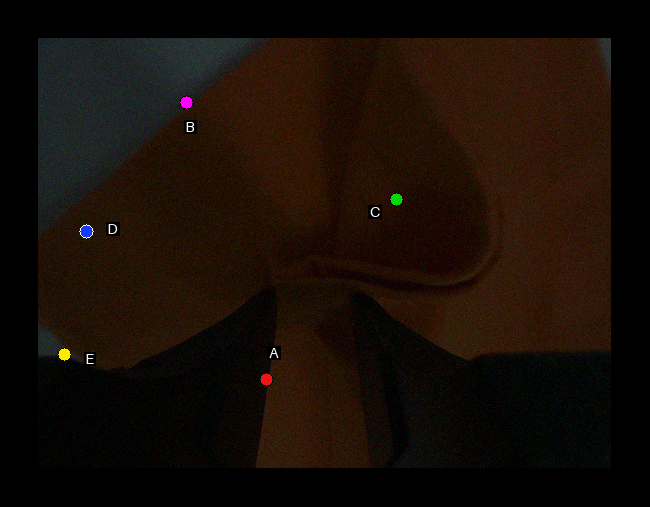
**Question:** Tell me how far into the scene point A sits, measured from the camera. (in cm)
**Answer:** 12.3

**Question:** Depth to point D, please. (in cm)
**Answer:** 12.3

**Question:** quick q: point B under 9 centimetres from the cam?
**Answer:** no

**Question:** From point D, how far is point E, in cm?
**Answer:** 5.8

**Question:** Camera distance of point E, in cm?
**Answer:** 14.3

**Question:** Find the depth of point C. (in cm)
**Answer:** 13.3

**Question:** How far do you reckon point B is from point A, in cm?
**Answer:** 9.8

